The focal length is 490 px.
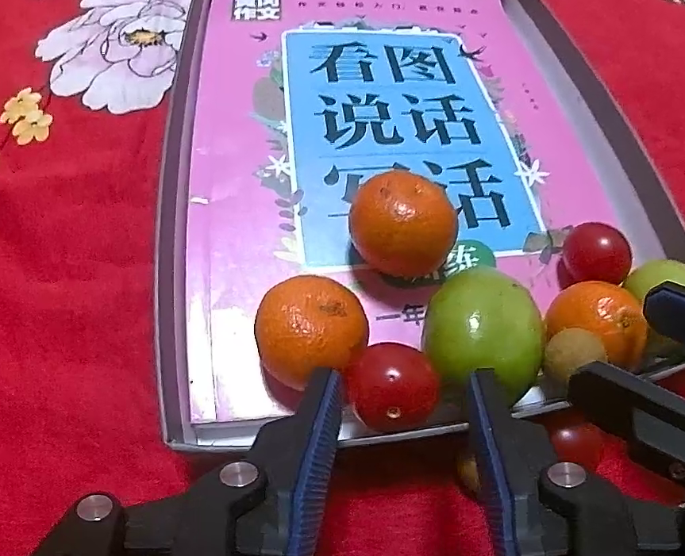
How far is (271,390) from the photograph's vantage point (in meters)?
0.17

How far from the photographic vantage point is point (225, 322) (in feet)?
0.61

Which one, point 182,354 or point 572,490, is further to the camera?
point 182,354

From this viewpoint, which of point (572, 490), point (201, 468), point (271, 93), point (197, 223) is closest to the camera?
point (572, 490)

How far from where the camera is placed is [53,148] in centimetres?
21.6

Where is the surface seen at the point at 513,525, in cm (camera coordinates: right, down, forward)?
(2.7, 4.1, 7.0)

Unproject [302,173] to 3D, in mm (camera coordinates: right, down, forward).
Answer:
(-19, -48, 222)

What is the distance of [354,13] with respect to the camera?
0.29 metres

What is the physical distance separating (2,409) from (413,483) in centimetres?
16.4

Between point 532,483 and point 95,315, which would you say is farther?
point 95,315

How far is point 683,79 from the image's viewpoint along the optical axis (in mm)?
297

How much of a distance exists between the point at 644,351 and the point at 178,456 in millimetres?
186

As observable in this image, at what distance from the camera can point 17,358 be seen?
0.17m

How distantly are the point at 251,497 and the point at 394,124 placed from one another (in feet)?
0.67

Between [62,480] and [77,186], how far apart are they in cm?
13.3

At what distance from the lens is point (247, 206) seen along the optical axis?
21.1 cm

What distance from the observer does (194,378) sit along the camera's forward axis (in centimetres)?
17.3
